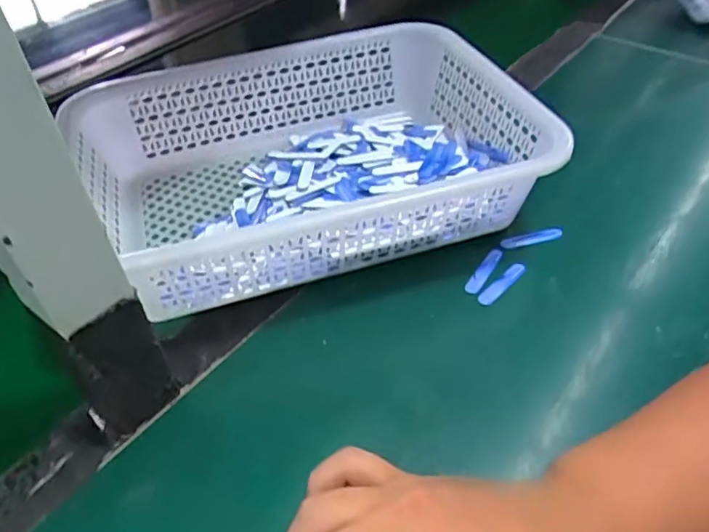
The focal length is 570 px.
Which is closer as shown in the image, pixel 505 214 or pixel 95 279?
pixel 95 279

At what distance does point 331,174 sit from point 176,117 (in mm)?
162

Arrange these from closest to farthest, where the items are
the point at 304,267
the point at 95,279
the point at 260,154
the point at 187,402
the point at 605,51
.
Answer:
the point at 95,279 → the point at 187,402 → the point at 304,267 → the point at 260,154 → the point at 605,51

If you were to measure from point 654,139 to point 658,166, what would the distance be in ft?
0.30

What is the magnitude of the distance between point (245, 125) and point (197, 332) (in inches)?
9.67

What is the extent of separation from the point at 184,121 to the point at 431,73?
24.5cm

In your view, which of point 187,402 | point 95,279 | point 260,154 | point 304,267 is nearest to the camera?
point 95,279

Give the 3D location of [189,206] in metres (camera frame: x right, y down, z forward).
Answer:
(-0.146, -0.052, 0.501)

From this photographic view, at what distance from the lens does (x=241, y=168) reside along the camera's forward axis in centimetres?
54.1

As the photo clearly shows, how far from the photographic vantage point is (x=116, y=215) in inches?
18.45

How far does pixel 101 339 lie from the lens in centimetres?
29.0

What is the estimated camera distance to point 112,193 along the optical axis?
0.49 meters

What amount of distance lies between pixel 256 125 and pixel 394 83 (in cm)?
14.6

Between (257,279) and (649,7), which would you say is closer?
(257,279)

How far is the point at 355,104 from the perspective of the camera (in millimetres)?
579

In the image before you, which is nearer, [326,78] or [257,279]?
[257,279]

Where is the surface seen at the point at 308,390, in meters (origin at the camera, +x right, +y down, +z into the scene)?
(-0.035, 0.095, 0.433)

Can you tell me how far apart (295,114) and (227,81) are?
0.235 feet

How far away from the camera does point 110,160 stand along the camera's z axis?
514 millimetres

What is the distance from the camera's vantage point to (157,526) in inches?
11.69

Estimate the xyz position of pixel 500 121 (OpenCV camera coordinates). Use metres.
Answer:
(0.122, -0.121, 0.476)

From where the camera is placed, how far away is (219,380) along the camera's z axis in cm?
37.6

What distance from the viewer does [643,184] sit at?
1.02 m
